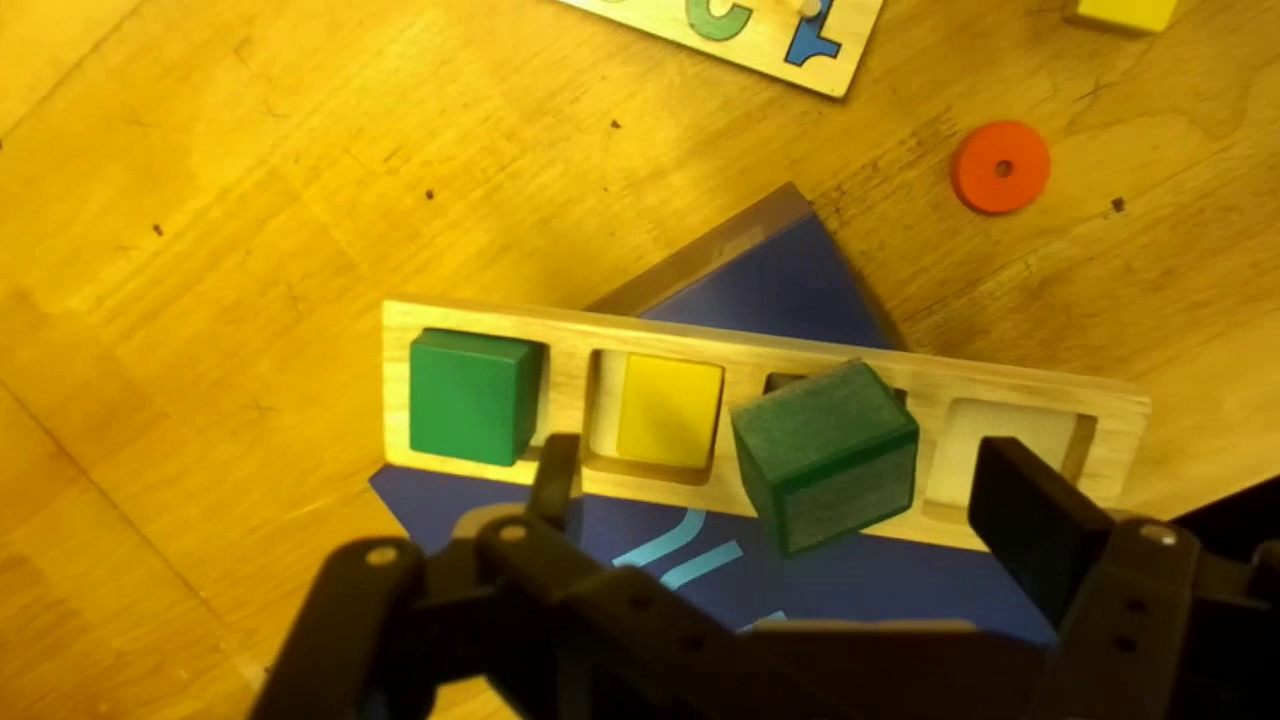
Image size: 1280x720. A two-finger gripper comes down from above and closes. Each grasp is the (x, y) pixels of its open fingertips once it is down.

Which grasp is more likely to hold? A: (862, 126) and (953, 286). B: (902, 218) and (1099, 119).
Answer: B

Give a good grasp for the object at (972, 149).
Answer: [[973, 239], [1018, 95]]

